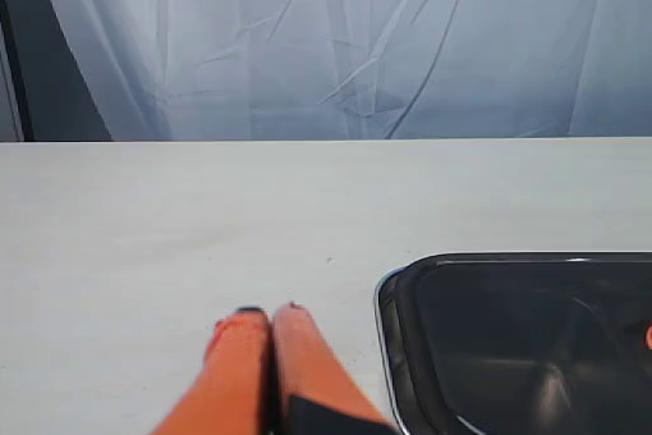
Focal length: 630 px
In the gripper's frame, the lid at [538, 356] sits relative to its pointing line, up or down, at 0.117 metres down.
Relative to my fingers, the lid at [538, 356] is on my right.
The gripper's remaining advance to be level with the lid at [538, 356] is 0.164 metres.
